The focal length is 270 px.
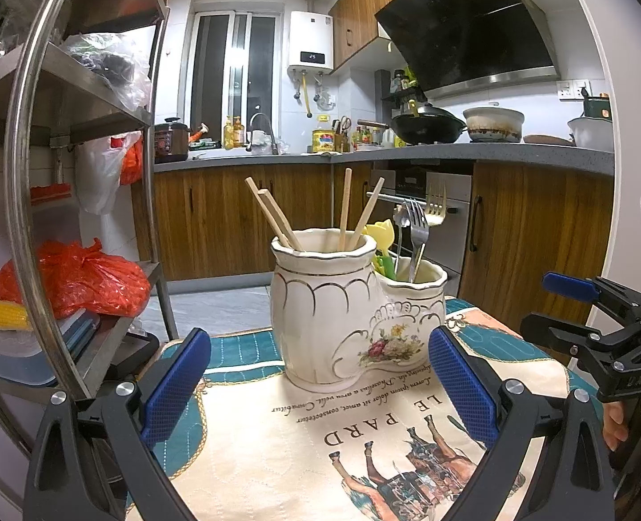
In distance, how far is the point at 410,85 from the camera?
1.336 metres

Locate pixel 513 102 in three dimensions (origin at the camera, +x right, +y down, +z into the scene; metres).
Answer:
(0.878, -0.708, 0.851)

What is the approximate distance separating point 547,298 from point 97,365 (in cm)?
84.0

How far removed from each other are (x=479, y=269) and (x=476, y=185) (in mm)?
222

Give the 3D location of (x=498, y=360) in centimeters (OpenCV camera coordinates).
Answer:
(20.2, 11.4, 24.7)

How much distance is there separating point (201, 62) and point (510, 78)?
7.017 ft

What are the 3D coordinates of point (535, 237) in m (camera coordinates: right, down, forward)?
(0.473, -0.049, 0.461)

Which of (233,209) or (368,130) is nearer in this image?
(233,209)

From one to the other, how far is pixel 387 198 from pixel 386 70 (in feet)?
4.452

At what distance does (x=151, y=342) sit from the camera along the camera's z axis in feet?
2.212

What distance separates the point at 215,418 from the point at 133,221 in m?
1.513

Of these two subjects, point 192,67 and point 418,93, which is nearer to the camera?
point 418,93

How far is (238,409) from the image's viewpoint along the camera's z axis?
0.651 ft

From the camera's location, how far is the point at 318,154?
150.1 cm

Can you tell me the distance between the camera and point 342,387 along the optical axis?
0.751 ft

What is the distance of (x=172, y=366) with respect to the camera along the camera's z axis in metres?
0.076

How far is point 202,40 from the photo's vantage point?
1.542m

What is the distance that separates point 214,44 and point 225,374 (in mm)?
2439

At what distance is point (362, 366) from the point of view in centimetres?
23.1

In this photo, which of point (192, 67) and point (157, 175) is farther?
point (192, 67)

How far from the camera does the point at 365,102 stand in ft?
5.837

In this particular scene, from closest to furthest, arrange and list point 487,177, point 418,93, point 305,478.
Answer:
point 305,478
point 487,177
point 418,93

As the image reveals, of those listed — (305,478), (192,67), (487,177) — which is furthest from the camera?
(192,67)
